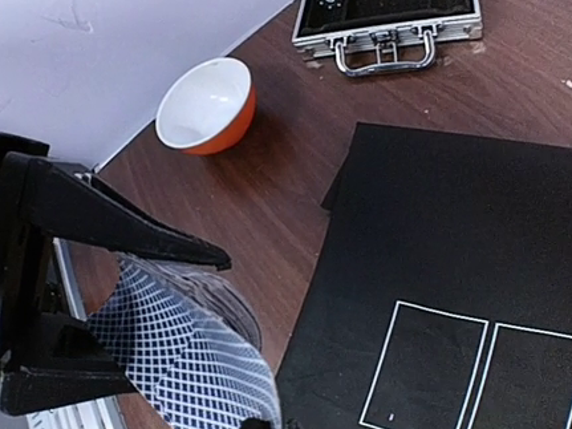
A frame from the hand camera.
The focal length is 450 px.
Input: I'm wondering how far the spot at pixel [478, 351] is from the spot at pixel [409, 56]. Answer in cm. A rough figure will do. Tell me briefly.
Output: Straight-line distance, the spot at pixel [409, 56] to the spot at pixel [478, 351]: 30 cm.
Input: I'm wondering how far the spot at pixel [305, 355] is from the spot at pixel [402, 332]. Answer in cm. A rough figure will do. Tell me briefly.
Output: Straight-line distance, the spot at pixel [402, 332] to the spot at pixel [305, 355]: 8 cm.
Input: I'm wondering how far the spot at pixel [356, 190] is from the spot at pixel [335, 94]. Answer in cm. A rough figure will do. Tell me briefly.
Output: Straight-line distance, the spot at pixel [335, 94] to the spot at pixel [356, 190]: 13 cm.
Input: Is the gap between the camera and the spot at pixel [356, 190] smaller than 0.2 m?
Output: No.
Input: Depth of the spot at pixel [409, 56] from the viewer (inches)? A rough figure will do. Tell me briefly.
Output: The spot at pixel [409, 56] sits 17 in from the camera.
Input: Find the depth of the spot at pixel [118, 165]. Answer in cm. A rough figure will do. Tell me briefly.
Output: From where the picture was taken, the spot at pixel [118, 165] is about 56 cm away.
